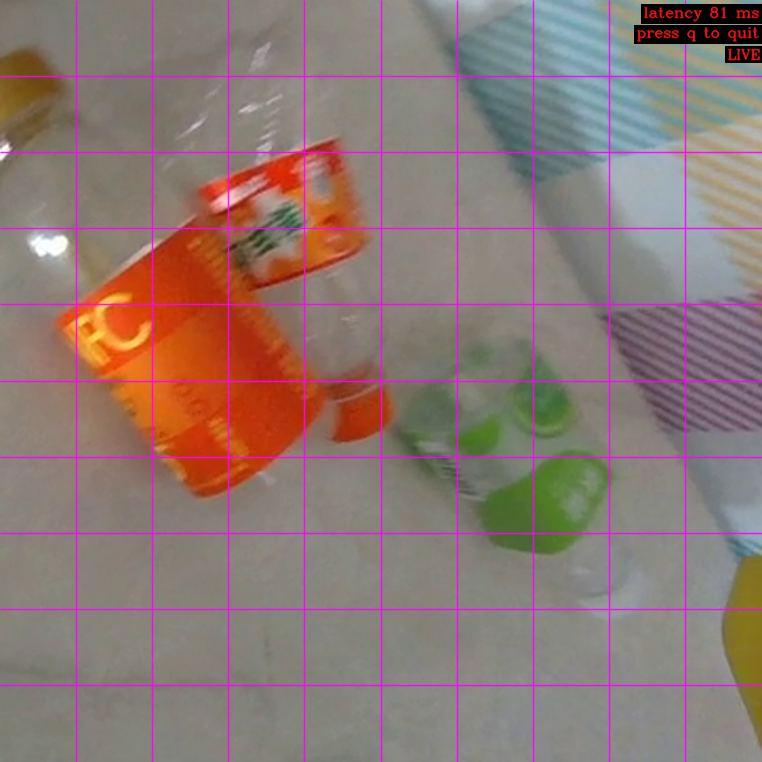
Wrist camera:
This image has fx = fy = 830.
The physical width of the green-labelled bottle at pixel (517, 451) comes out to 0.057 metres.
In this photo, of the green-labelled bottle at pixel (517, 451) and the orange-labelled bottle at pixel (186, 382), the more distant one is the green-labelled bottle.
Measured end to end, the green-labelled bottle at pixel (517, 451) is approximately 0.153 metres.
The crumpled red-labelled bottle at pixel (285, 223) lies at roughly 0.286 metres from the camera.
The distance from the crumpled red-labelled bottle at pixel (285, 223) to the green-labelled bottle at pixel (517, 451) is 0.133 metres.
